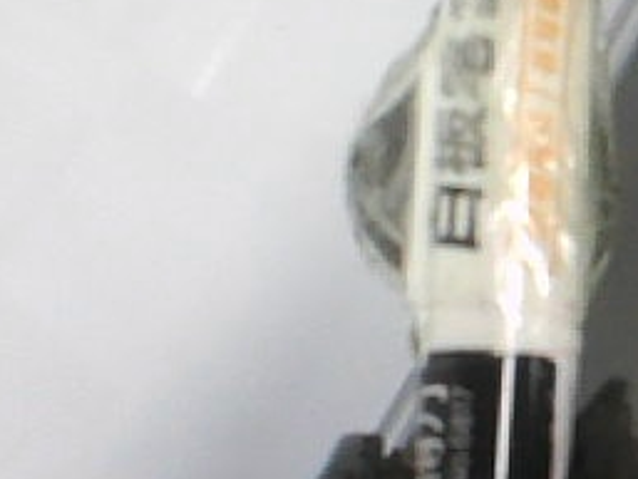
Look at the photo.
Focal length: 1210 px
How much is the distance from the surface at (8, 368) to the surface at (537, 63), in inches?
11.0 inches.

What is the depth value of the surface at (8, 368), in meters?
0.362 meters.

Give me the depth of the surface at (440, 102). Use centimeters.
11.0 centimeters.

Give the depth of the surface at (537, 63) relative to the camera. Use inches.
4.2 inches.

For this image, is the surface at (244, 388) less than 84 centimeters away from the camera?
Yes.

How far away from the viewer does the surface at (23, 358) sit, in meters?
0.364 meters.

